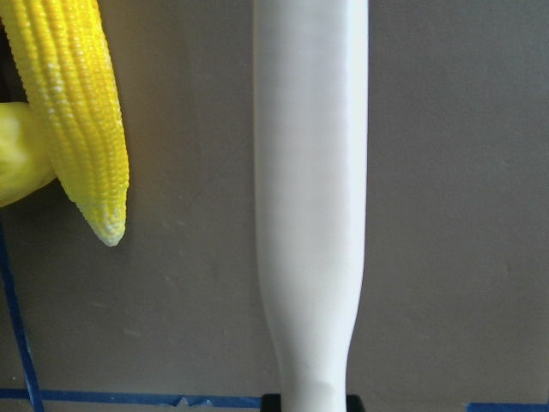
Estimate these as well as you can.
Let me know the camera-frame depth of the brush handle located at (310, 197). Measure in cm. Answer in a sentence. The brush handle located at (310, 197) has a depth from the camera of 11 cm.
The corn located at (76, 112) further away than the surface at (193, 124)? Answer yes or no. No.
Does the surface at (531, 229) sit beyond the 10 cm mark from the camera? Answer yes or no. Yes.
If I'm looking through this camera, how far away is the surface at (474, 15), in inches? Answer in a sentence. The z-distance from the camera to the surface at (474, 15) is 9 in.
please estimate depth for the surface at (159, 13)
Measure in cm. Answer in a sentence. Seen from the camera, the surface at (159, 13) lies at a depth of 25 cm.
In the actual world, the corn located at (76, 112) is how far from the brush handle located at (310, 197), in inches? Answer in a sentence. The brush handle located at (310, 197) lies at a distance from the corn located at (76, 112) of about 7 in.
